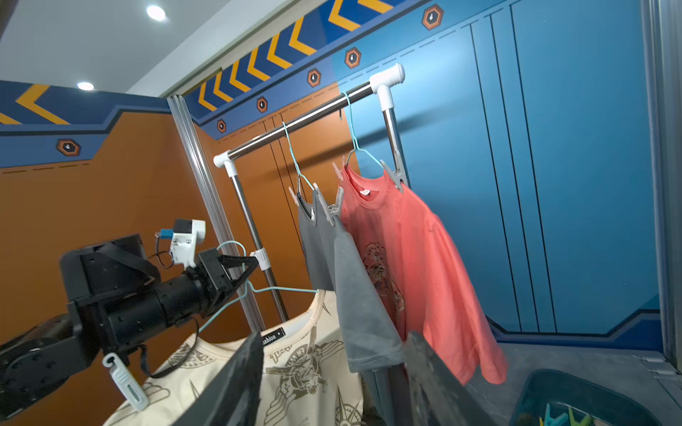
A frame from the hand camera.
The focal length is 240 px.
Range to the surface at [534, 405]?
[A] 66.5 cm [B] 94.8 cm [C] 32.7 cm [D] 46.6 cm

[D]

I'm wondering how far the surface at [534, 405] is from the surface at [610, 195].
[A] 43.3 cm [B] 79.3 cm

[A]

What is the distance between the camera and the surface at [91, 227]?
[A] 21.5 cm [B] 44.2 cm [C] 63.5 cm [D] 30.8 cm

[C]

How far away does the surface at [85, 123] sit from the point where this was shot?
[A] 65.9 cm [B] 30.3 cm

[A]

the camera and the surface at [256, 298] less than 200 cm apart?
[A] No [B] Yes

[B]

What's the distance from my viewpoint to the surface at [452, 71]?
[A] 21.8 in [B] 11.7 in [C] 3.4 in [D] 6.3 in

[A]

